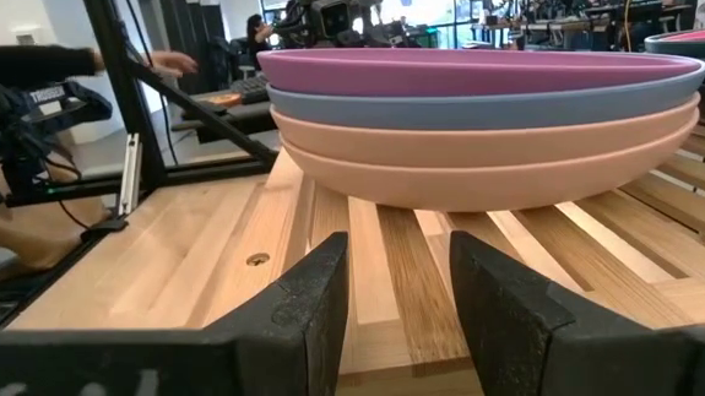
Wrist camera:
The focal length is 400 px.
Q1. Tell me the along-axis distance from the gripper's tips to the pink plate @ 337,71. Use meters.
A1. 0.040

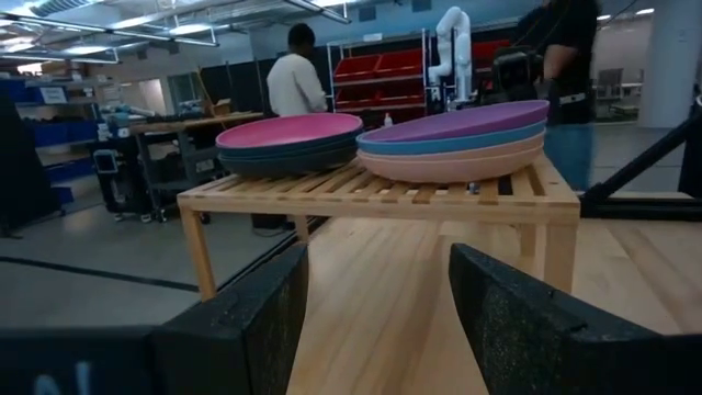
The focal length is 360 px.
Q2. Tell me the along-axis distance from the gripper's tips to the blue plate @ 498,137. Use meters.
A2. 0.211

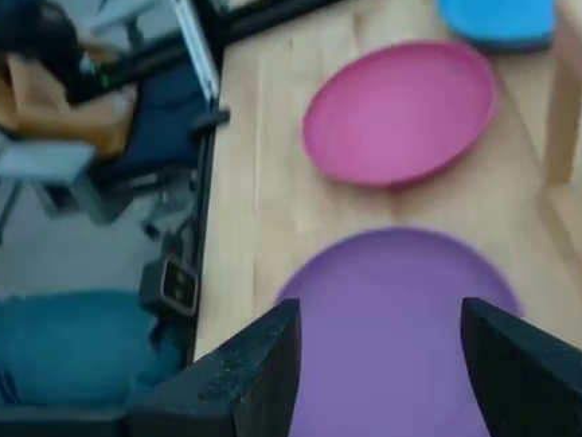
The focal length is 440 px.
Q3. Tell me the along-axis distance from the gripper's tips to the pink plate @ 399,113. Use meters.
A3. 0.383

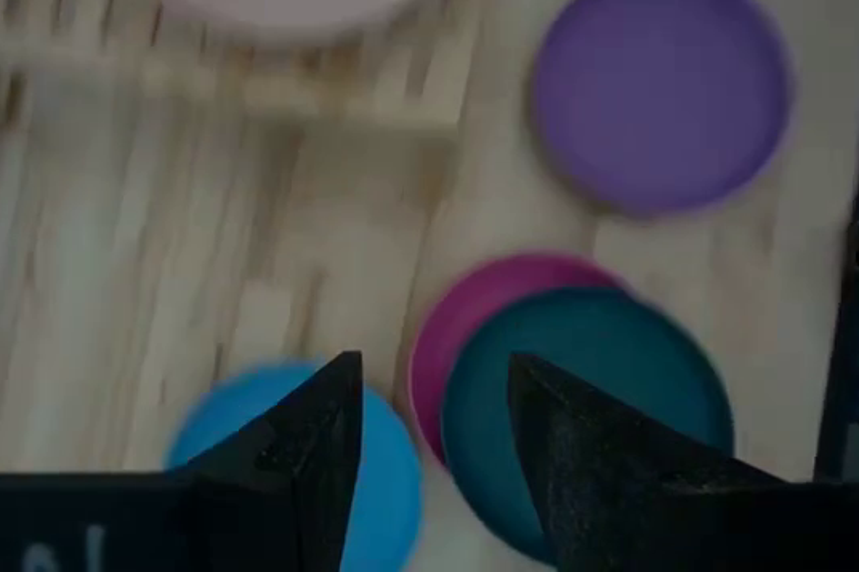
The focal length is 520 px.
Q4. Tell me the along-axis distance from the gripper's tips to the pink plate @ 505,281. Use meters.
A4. 0.290

